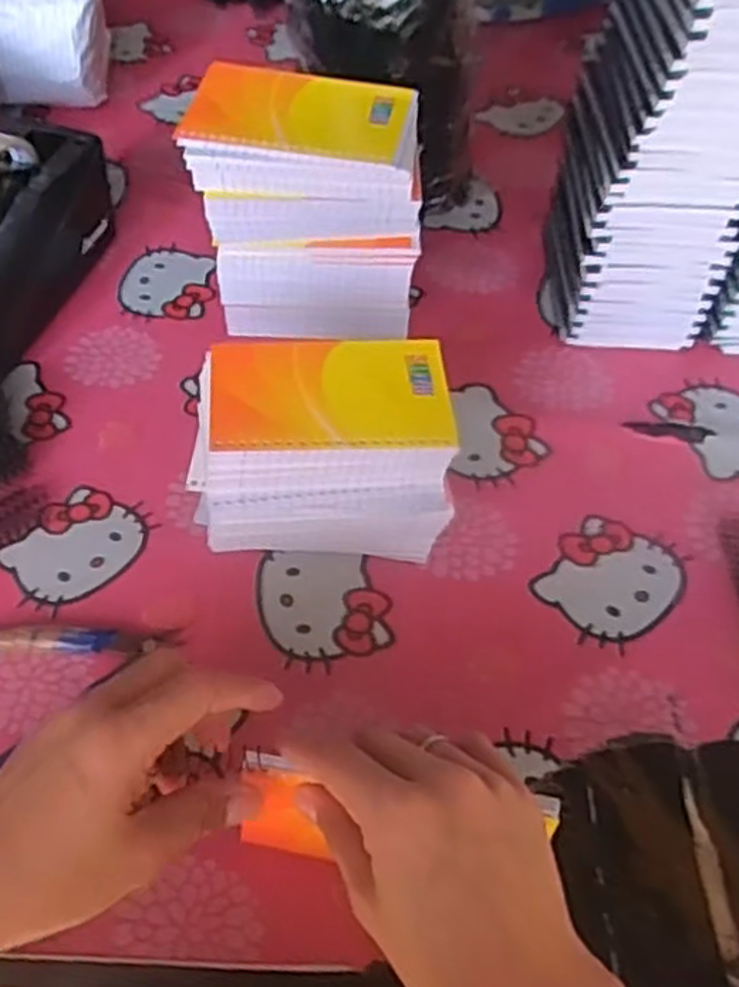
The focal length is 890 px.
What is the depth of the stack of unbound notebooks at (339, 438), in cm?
51.6
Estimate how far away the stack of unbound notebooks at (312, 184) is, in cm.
59.3
